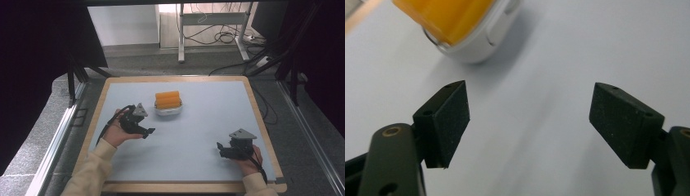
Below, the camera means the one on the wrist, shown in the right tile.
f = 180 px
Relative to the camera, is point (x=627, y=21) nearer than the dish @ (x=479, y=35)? No
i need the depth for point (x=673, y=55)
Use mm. 195
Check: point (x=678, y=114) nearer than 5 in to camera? No
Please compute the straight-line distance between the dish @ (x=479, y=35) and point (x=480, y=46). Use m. 0.01
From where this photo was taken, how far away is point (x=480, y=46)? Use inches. 7
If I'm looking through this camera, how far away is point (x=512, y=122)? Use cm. 20
